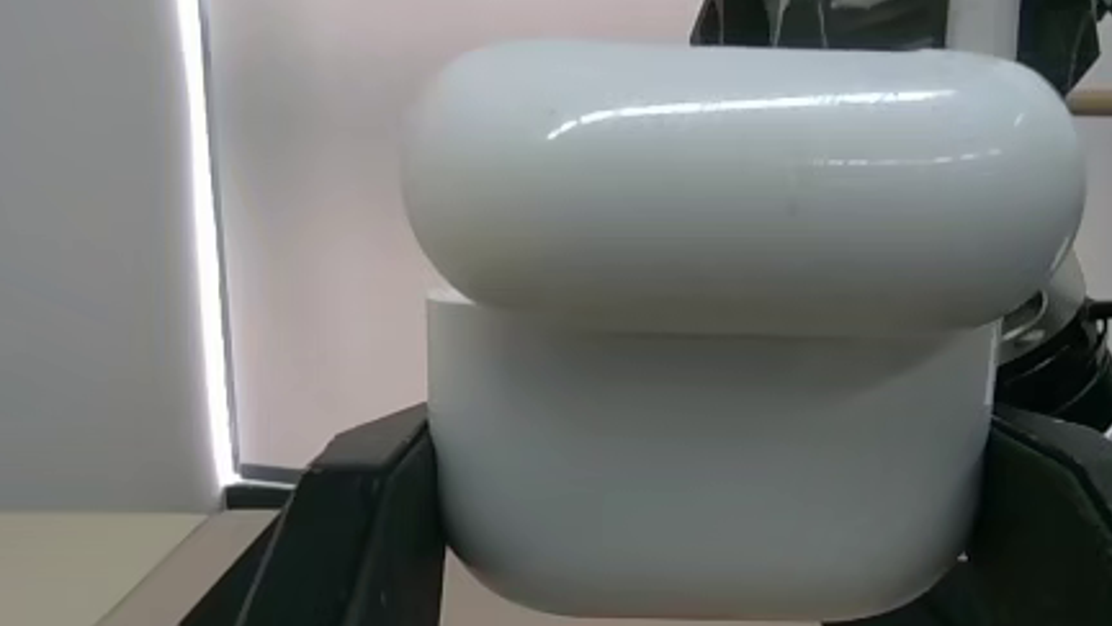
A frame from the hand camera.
The width of the white case is 49 mm.
The white case is at a depth of 85 mm.
